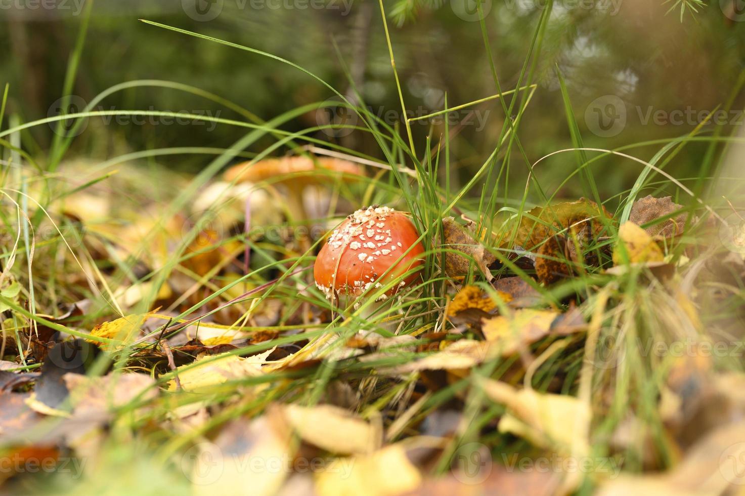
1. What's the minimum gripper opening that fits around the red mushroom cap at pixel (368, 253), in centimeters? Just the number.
6
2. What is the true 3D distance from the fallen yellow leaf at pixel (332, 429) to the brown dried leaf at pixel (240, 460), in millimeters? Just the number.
33
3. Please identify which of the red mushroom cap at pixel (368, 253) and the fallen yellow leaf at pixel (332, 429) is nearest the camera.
fallen yellow leaf
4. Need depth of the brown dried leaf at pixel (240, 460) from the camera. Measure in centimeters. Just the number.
23
